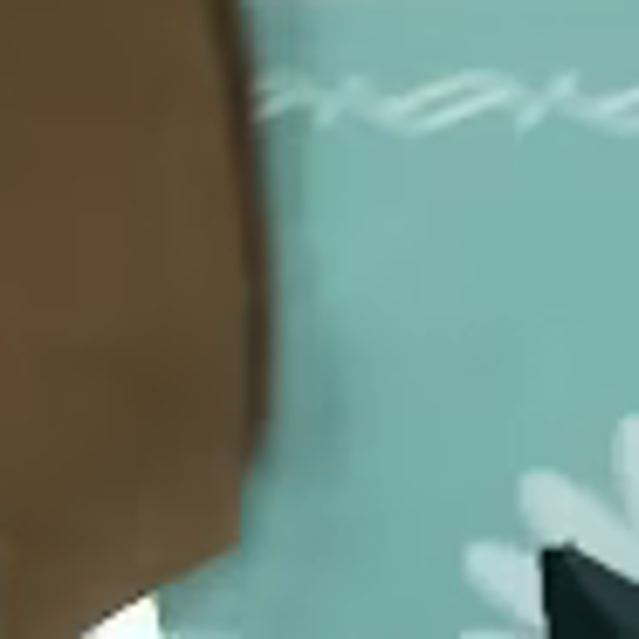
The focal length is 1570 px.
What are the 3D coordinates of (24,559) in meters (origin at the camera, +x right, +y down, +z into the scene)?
(-0.066, 0.054, 0.353)

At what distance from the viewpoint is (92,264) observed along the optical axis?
31.3 centimetres

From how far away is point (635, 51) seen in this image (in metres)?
0.259

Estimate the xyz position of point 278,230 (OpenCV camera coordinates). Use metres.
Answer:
(-0.008, -0.017, 0.296)

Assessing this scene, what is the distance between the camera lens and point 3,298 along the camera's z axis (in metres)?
0.324

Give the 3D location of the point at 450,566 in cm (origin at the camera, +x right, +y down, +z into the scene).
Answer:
(2.6, 4.9, 31.7)

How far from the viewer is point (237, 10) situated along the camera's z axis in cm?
27.9

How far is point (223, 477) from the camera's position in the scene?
32.5 centimetres

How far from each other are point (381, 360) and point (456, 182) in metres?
0.041

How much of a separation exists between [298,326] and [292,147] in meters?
0.037

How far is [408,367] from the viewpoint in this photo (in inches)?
11.81

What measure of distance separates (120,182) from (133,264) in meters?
0.018

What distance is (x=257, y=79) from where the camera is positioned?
284 millimetres

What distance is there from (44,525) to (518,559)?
0.347 feet

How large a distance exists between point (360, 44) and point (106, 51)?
0.163 ft

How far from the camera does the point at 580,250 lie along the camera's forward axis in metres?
0.278

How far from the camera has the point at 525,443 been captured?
299 millimetres

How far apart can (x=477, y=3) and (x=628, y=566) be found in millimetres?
111
